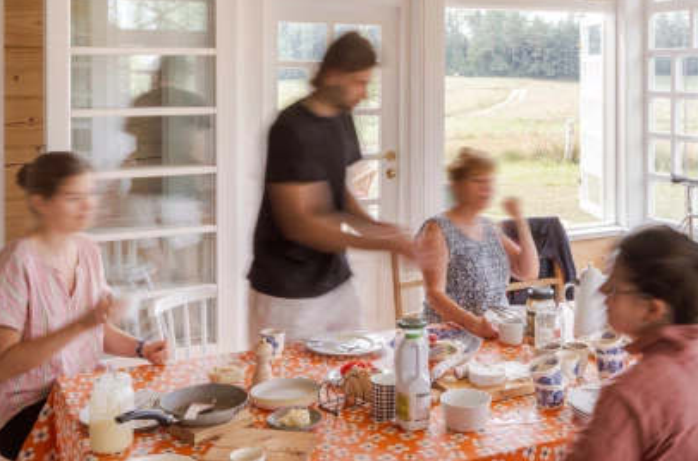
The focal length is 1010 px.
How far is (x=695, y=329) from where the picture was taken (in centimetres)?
164

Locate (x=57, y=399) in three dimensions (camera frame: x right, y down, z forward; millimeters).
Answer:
(-695, 406, 2486)

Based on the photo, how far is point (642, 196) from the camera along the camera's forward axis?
6074mm

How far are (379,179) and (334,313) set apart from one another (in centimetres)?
253

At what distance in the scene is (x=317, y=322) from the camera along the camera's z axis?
294 centimetres

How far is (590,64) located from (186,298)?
3.58 meters

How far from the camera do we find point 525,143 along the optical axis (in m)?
6.10

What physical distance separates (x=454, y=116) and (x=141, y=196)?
6.79 ft

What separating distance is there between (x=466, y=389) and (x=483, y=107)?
3799 mm

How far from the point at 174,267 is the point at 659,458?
3258mm

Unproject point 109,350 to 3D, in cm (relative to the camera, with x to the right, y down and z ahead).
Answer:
(-67, 34, 291)

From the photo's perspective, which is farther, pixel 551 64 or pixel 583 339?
pixel 551 64

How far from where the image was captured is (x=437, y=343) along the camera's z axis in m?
2.72

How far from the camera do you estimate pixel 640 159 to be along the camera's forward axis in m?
6.07

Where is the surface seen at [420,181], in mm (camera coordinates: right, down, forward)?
(389, -266, 5457)

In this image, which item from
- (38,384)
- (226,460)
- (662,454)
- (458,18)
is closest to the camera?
(662,454)

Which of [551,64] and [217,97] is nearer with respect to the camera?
[217,97]

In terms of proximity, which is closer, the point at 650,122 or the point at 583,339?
the point at 583,339

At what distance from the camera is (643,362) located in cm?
163

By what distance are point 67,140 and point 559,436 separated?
278 centimetres

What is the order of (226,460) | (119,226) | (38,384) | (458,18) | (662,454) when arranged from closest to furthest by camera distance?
(662,454) < (226,460) < (38,384) < (119,226) < (458,18)

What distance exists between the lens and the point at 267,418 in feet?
7.34

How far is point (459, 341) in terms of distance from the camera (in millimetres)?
2787
